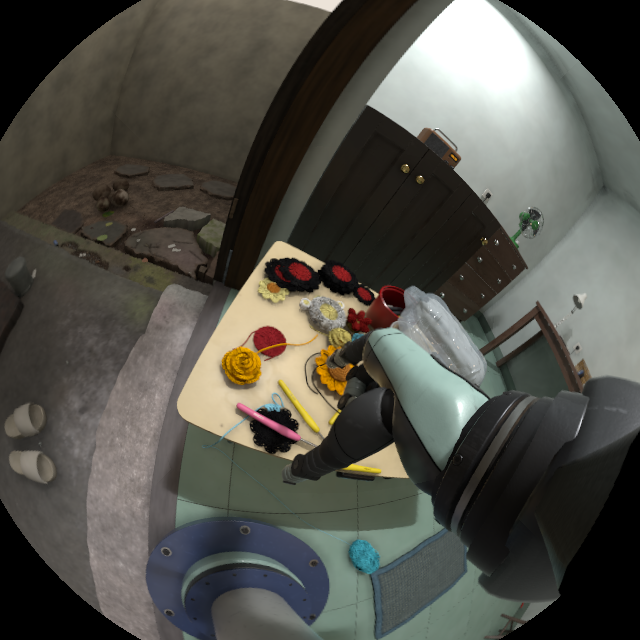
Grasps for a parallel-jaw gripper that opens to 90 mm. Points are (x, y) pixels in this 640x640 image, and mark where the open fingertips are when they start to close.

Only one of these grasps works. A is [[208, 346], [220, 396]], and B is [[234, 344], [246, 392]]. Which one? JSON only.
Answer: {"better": "B", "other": "misses"}

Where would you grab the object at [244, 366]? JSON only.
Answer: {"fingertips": [[215, 355], [267, 378]]}

